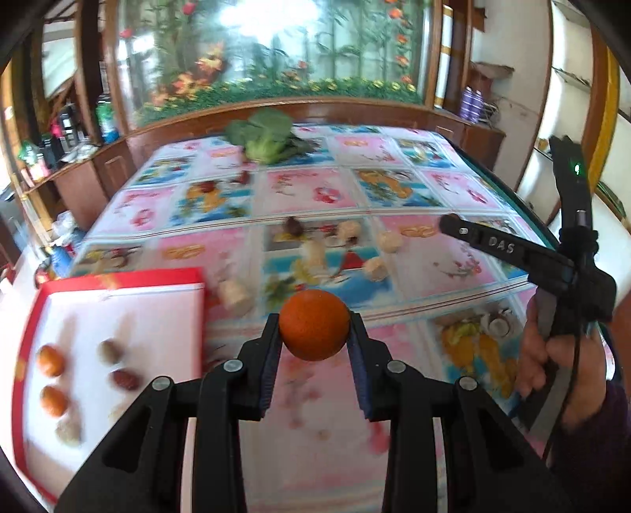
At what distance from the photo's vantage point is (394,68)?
3.395 ft

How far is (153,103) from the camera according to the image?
2.989 ft

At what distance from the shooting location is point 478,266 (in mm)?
249

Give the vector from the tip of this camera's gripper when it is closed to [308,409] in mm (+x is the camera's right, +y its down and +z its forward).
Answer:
(-3, 73, 22)

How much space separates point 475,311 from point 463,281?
0.041 meters

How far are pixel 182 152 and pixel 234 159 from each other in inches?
6.93

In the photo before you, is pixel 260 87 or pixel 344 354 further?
pixel 260 87

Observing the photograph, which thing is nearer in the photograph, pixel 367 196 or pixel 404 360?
pixel 404 360

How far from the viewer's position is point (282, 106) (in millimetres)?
1053

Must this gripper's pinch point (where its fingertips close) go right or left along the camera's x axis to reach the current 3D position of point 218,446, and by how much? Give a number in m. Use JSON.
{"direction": "left", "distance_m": 0.023}

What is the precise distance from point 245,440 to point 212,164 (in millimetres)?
463

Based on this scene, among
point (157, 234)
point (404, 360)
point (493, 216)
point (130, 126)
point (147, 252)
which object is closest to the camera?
point (404, 360)

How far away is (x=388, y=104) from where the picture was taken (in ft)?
3.641

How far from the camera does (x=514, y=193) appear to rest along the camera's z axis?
380mm

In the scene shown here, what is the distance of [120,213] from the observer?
0.313 meters

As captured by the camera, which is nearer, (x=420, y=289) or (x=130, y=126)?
(x=420, y=289)

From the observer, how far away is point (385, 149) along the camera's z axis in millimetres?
481

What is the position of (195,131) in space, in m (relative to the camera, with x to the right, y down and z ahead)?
(-0.624, -0.679, 1.042)

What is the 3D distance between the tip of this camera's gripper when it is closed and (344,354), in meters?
0.071

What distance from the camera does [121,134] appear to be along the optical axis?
3.002ft

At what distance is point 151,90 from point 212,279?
1384mm

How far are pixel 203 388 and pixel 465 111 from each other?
1715 mm

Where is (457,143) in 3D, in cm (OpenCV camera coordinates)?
(90.3, -73.5, 119.8)

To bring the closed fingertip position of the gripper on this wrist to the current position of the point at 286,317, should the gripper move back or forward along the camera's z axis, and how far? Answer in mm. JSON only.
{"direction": "back", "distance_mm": 27}

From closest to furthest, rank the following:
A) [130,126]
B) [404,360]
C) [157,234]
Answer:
[404,360]
[157,234]
[130,126]

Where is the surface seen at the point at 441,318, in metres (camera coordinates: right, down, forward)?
(0.122, 0.056, 0.204)

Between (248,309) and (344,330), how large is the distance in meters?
0.126
